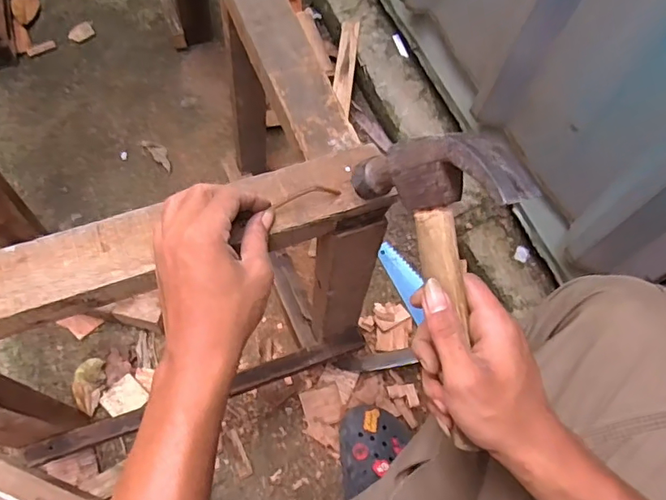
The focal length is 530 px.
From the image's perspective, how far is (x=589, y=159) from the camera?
0.679m

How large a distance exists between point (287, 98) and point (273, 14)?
4.46 inches

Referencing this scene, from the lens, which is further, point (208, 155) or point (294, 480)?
point (208, 155)

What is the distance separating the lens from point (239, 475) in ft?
2.347

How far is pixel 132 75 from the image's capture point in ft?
3.334

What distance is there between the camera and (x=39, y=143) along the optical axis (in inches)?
36.26

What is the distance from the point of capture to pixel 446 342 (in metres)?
0.339

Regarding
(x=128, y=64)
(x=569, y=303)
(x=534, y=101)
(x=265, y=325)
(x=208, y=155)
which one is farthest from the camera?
(x=128, y=64)

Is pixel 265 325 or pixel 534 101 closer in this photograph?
pixel 534 101

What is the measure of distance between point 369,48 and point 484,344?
0.808 meters

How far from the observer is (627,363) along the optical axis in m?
0.382

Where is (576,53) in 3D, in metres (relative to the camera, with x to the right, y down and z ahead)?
(0.278, -0.226, 0.636)

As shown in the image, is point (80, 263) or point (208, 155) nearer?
point (80, 263)

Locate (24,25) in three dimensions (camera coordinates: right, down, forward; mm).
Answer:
(-634, -459, 1053)

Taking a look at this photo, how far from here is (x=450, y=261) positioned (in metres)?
0.358

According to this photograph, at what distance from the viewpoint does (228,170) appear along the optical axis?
34.44 inches

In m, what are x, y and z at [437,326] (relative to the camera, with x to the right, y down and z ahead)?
(0.067, 0.050, 0.344)

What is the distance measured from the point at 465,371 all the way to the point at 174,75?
89.6 cm

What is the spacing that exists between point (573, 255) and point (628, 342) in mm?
361

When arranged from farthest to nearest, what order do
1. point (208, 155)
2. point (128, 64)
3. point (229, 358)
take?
point (128, 64) → point (208, 155) → point (229, 358)

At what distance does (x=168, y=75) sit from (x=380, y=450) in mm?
787

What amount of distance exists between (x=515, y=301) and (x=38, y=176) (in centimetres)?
82.0

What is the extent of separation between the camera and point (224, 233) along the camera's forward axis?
0.344 metres
